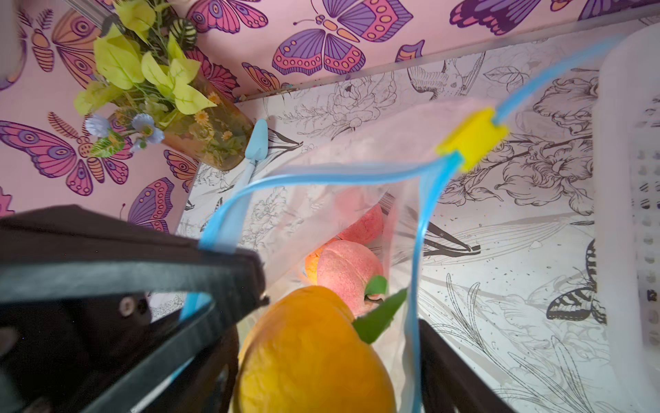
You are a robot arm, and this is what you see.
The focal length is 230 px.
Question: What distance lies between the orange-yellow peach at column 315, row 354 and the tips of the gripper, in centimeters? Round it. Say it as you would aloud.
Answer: Two centimetres

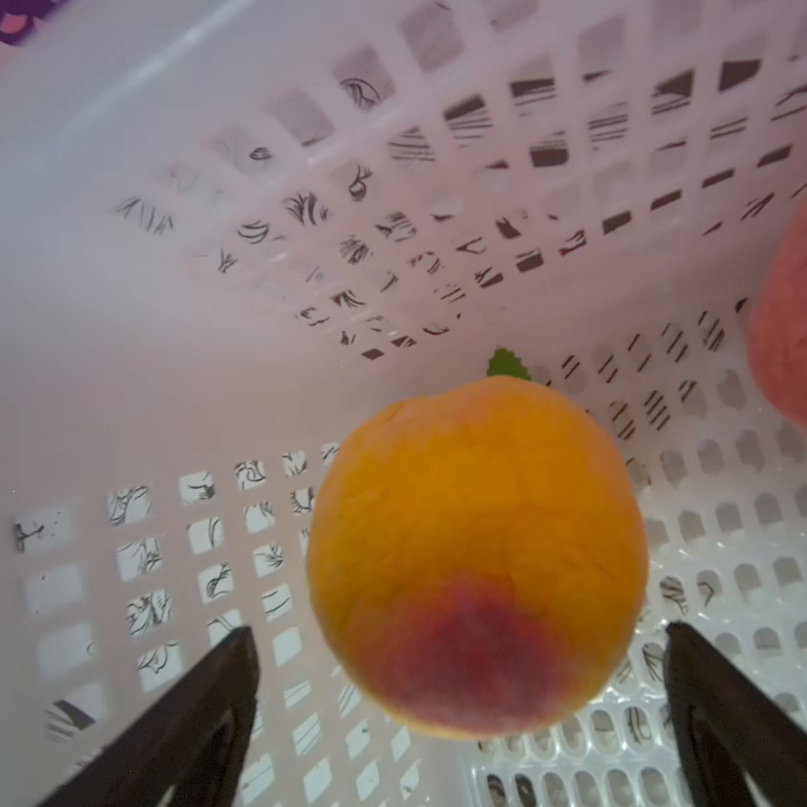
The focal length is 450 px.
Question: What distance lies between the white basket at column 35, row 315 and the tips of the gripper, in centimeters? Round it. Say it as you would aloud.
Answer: Ten centimetres

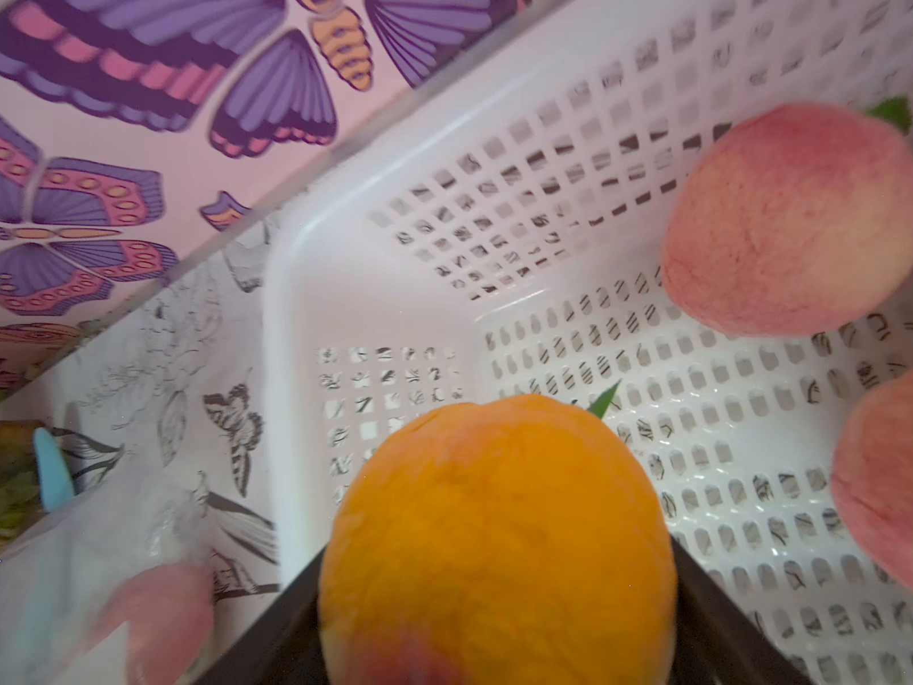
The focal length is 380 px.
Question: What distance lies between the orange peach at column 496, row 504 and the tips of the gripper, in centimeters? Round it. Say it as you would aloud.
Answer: Four centimetres

